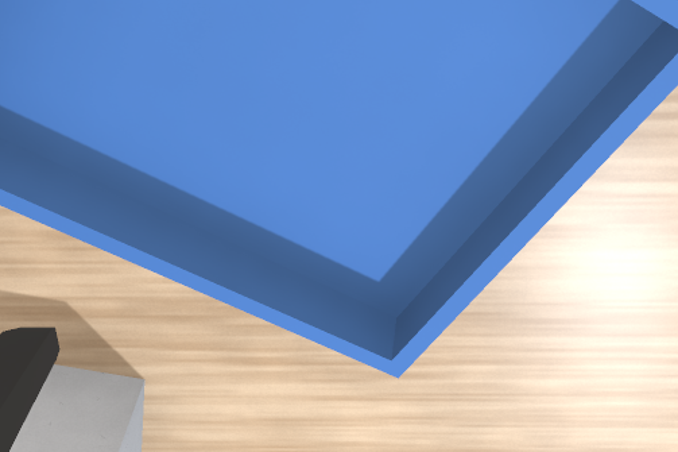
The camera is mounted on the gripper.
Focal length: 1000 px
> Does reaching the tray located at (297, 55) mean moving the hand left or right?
left
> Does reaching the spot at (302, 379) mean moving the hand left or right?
left
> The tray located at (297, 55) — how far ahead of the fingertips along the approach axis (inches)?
around 6.2 in
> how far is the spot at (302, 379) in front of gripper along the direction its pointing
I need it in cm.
around 19.1 cm
